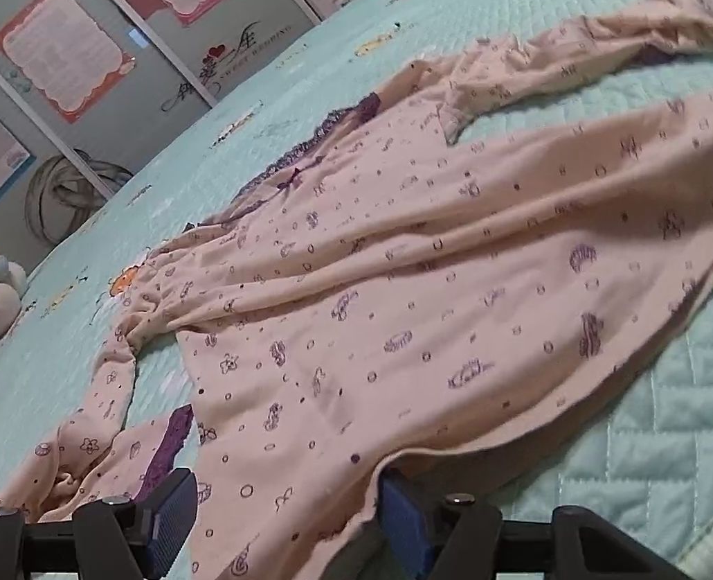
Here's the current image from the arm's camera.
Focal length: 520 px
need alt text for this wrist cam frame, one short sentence A pale pink printed garment with purple trim is spread out on a mint quilted bed in front of a gripper.
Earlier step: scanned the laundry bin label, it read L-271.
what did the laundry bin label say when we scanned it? The laundry bin label read L-271.
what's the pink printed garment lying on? a mint green quilted bedspread
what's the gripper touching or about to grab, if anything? the edge of the pink garment
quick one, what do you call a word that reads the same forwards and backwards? It's called a palindrome, like "level".
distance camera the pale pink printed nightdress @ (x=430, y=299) 22.7 centimeters
